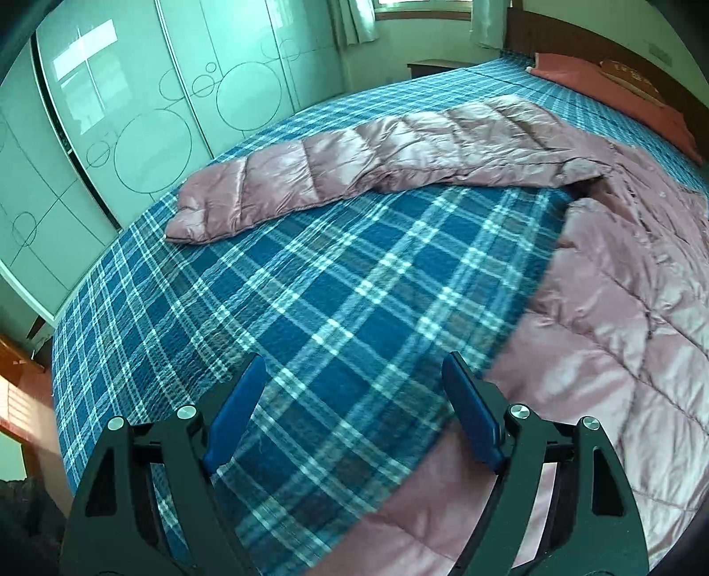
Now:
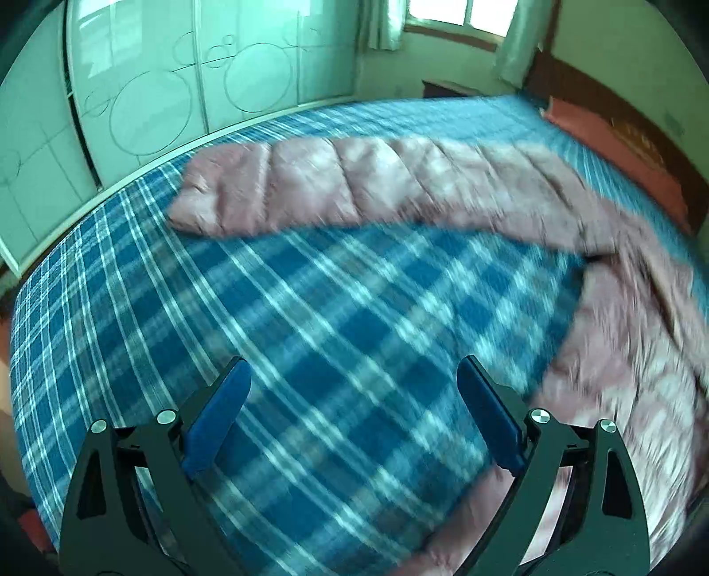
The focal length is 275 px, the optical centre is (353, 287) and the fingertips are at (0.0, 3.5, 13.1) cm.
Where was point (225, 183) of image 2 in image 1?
[209, 198]
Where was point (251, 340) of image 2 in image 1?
[237, 321]
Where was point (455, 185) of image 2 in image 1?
[415, 151]
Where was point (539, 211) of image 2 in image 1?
[510, 157]
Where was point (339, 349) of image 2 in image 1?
[308, 316]
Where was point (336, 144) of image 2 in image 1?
[306, 142]
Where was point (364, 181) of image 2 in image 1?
[326, 168]
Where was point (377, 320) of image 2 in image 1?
[335, 281]
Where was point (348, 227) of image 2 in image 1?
[311, 210]
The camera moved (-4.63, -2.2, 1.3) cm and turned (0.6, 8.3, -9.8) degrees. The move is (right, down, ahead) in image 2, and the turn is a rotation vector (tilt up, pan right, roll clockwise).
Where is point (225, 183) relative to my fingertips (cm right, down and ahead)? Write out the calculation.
Match in image 1: (209, 198)
Lens distortion: too large to triangulate
Depth by eye ≈ 18.6 cm
Right of the camera ≈ -10.0 cm
Down from the camera ≈ -8.1 cm
From the fingertips = (right, down, depth) − fingertips = (-10.0, -8.1, 18.6) − (0.0, 3.5, 13.1) = (-10.0, -11.6, 5.5) cm
Between the fingers? no
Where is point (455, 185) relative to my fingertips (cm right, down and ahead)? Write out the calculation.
Match in image 1: (415, 151)
Lens distortion: noticeable, but triangulation still works here
Corrected for the turn = (415, 151) rotated by (-0.6, -8.3, 9.8) degrees = (395, 167)
Shift in x = 395 − 455 = -60 px
Pixels from centre = 395 − 353 = 42 px
Depth = (focal length × move right − pixels from centre × move ahead) ÷ shift = (275 × (-4.63) − 42 × 1.3) ÷ (-60) = (-1273.25 − 54.6) ÷ (-60) = -1327.85 ÷ (-60) = 22.1 cm
Right of the camera ≈ 9.1 cm
Down from the camera ≈ -9.1 cm
From the fingertips = (right, down, depth) − fingertips = (9.1, -9.1, 22.1) − (0.0, 3.5, 13.1) = (9.1, -12.6, 9.0) cm
Between the fingers? no
